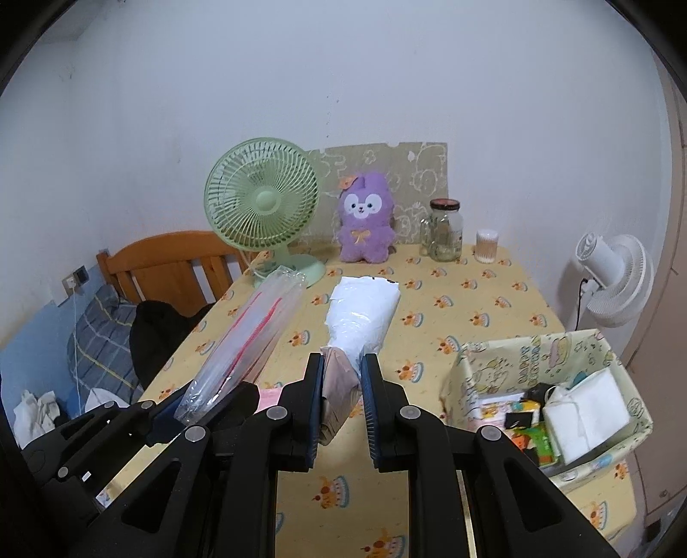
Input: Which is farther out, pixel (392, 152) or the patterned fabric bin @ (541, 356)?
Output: pixel (392, 152)
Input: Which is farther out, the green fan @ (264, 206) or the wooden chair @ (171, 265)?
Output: the wooden chair
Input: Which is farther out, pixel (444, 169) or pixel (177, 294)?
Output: pixel (177, 294)
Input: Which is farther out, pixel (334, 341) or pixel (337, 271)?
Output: pixel (337, 271)
